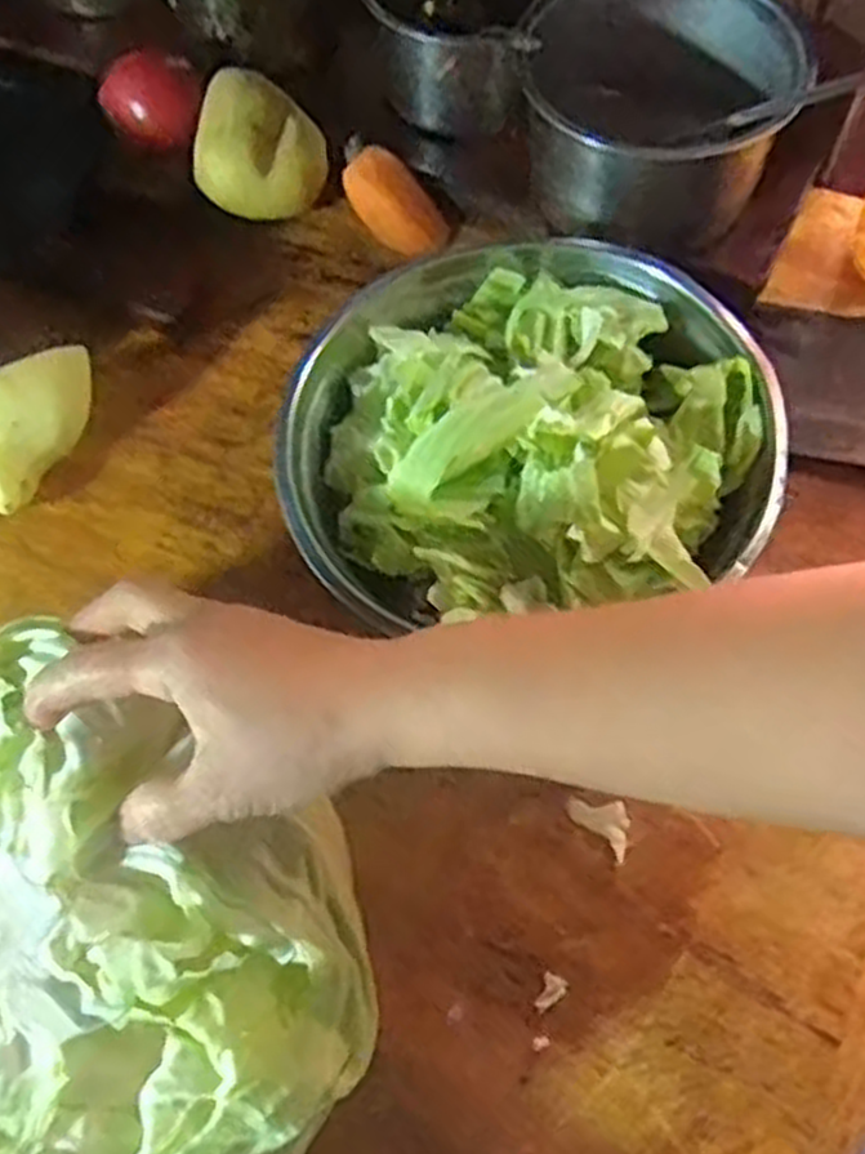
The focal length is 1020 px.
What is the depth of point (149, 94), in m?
0.605
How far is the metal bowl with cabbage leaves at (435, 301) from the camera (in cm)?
52.9
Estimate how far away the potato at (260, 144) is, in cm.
61.1
